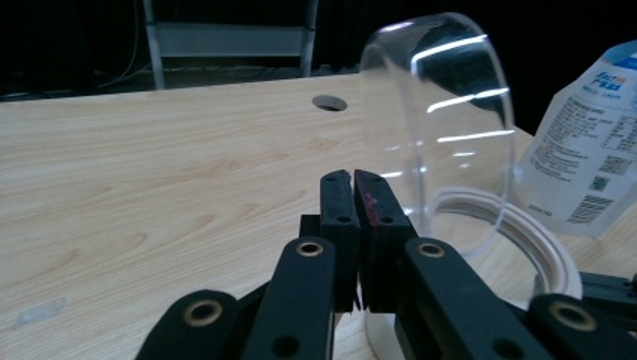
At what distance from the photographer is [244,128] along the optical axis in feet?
1.216

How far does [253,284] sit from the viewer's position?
22.2cm

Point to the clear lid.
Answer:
(439, 128)

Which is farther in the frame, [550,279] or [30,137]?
[30,137]

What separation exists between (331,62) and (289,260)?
223.6 cm

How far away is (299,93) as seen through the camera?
46.4cm

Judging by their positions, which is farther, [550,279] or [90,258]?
[90,258]

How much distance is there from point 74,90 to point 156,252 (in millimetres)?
1376

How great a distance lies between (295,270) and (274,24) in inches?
70.32

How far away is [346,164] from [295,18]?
1553 mm

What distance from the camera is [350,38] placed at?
2069 millimetres

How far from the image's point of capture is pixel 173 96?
1.317ft

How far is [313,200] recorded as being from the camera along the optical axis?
0.971 ft

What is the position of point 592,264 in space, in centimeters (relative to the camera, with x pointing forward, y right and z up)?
(28.6, 24.2, -7.5)

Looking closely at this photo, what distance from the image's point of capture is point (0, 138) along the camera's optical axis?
29.5 centimetres

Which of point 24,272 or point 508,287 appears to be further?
point 508,287

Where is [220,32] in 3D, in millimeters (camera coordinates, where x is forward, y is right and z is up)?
(1493, -454, 683)

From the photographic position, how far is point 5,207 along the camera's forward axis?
0.782 feet
